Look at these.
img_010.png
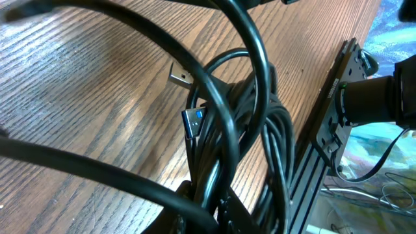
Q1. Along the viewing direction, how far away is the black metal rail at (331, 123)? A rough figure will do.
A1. Somewhere near 296 mm.

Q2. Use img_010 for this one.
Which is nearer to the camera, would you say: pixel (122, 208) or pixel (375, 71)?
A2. Pixel (122, 208) is closest.

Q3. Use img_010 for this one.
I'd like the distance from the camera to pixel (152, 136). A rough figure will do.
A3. Estimated at 185 mm.

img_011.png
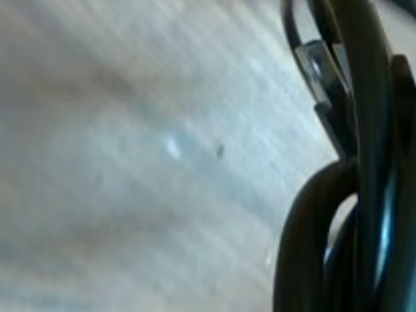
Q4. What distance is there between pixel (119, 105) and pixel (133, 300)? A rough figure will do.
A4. About 93 mm, straight-line.

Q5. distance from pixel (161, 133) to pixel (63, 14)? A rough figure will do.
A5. It's about 66 mm.

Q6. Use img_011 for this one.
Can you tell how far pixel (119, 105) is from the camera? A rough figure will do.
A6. Maybe 315 mm.

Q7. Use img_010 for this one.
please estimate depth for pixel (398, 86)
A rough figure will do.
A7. Approximately 241 mm.

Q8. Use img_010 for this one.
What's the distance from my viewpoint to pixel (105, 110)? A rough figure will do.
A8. 166 mm from the camera.

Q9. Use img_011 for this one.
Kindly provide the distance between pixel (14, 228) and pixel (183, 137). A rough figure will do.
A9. Best guess: 84 mm.

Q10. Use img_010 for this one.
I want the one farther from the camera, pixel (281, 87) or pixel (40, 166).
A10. Pixel (281, 87) is the more distant one.

